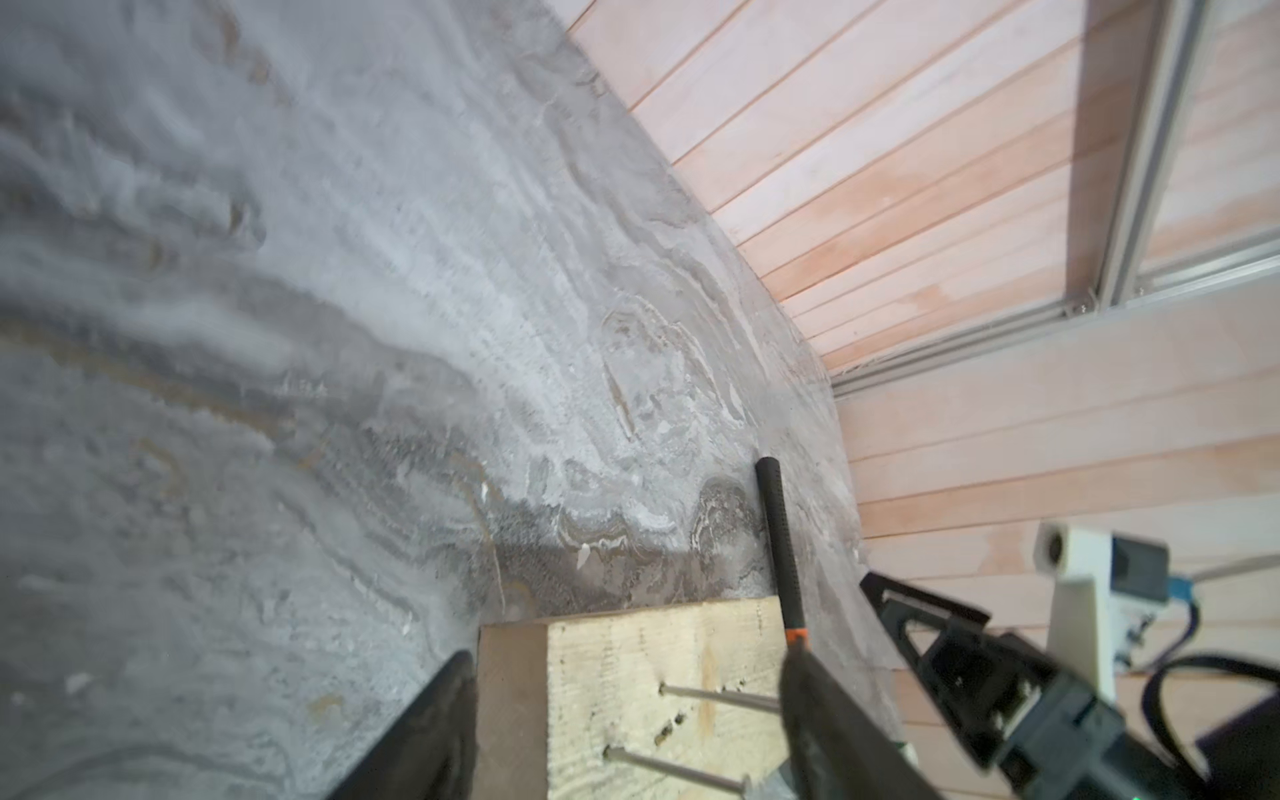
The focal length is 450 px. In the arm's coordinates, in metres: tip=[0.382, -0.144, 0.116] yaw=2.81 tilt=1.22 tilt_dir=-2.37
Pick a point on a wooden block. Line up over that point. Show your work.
Wooden block: pixel (571, 673)
Spot straight below the gripper: (413, 672)
Error right in the picture ≈ 0.034 m
Error up in the picture ≈ -0.001 m
Picture right, in the arm's axes = (cos(yaw), sin(yaw)) = (cos(2.81), sin(2.81)) = (-0.946, 0.326)
Picture up, in the arm's axes = (-sin(yaw), cos(yaw)) = (-0.326, -0.946)
Move = error right * picture right + error up * picture up = 0.034 * (-0.946, 0.326) + (-0.001) * (-0.326, -0.946) = (-0.032, 0.012) m
Goal = tip + move = (0.382, -0.144) + (-0.032, 0.012) = (0.350, -0.132) m
Length of the move = sqrt((-0.032)^2 + 0.012^2) = 0.034 m
Already lined up (within 0.02 m)? 0.034 >= 0.02, so no
